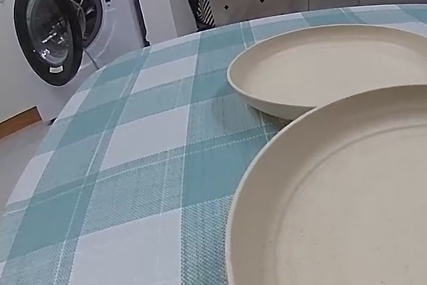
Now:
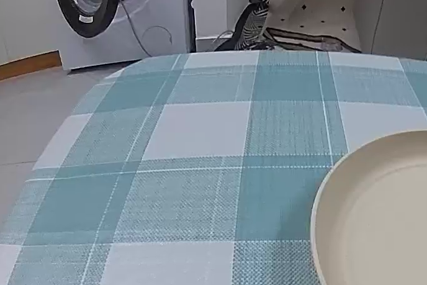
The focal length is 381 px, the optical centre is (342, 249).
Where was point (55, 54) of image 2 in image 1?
[33, 110]
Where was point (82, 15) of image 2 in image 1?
[52, 67]
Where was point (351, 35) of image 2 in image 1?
hidden
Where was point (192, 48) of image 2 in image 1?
hidden
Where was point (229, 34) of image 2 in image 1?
hidden
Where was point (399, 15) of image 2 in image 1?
[325, 4]
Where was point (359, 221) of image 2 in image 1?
[264, 76]
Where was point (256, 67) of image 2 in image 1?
[200, 40]
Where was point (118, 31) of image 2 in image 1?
[87, 77]
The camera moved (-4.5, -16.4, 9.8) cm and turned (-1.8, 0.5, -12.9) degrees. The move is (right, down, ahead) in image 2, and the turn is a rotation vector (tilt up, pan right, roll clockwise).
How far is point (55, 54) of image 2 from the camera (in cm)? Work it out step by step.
In image 1: (33, 110)
Lens distortion: too large to triangulate
Depth by eye ≈ 119.7 cm
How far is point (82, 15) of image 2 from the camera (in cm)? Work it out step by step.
In image 1: (52, 67)
Lens distortion: too large to triangulate
Depth by eye ≈ 92.1 cm
